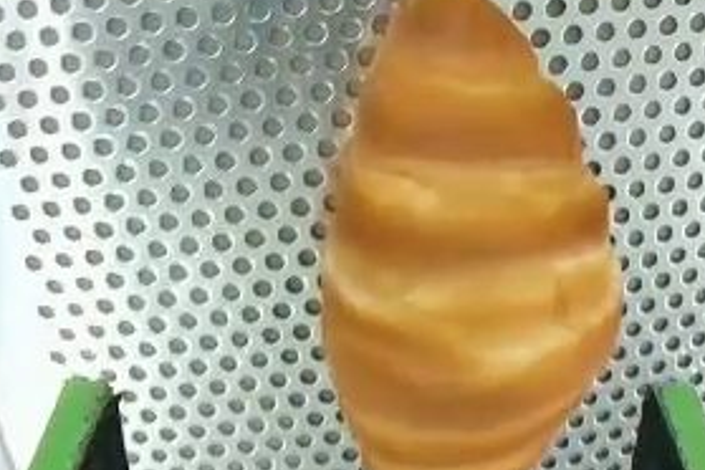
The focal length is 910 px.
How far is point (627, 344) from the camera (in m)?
0.243
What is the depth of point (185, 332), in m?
0.228
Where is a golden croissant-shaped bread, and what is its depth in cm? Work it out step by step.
Location: (471, 276)
Opposite edges: (323, 272), (611, 258)
Span in the image = √((611 − 323)² + (272 − 258)²) = 288 px
Actual span ≈ 6.2 cm
Distance = focal length × actual span / span in the image = 910 × 6.2 / 288 = 19.6 cm
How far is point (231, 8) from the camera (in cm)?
20.4
